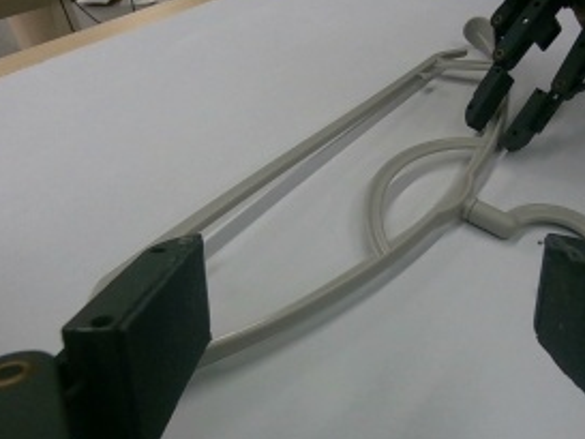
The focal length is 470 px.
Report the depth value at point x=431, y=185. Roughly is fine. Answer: 28 centimetres.
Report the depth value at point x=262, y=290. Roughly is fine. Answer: 23 centimetres.
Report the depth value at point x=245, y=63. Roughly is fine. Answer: 41 centimetres.
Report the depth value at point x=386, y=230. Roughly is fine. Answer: 26 centimetres.
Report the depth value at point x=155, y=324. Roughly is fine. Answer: 8 centimetres.
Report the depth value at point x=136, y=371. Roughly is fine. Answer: 7 centimetres.
